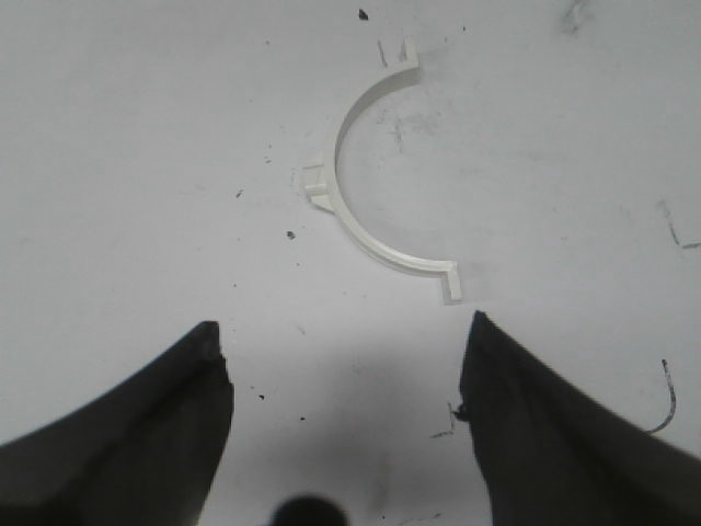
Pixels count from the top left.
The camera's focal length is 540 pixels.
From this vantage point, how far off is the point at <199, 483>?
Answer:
10.1 centimetres
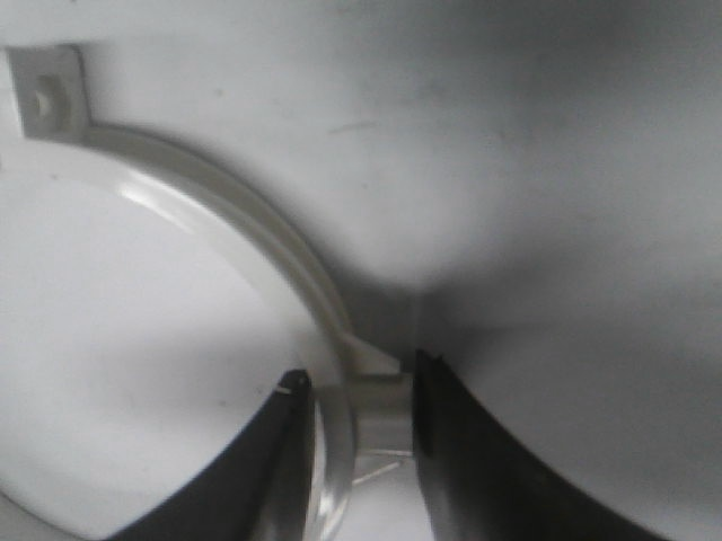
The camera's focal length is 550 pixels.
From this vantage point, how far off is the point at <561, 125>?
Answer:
11.0 centimetres
